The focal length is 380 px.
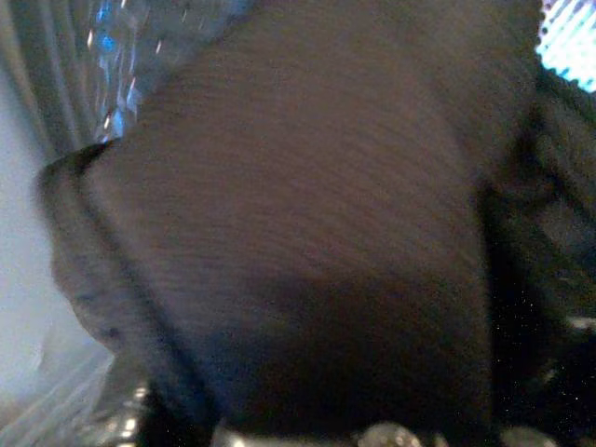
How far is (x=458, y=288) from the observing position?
5.5cm

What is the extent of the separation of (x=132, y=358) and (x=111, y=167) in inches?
1.14

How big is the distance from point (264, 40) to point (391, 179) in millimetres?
29

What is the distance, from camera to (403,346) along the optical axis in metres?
0.055

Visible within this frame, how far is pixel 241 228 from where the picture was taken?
5.3 cm

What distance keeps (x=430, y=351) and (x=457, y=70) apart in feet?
0.156

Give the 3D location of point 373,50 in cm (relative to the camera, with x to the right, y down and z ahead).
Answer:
(1.1, -2.6, 5.8)

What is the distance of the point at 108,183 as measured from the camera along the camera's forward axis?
0.183 ft

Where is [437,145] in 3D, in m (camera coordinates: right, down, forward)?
(0.020, -0.011, 0.055)

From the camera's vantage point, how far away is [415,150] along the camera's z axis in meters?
0.054

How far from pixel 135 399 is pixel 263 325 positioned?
0.070 feet

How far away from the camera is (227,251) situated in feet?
0.174

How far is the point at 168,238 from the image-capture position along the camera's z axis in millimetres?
54

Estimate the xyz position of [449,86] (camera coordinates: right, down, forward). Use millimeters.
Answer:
(26, -23, 65)

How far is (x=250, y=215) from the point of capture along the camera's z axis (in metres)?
0.053

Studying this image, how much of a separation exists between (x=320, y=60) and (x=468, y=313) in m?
0.044

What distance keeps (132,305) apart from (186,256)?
1.2cm

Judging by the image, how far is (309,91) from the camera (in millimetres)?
56
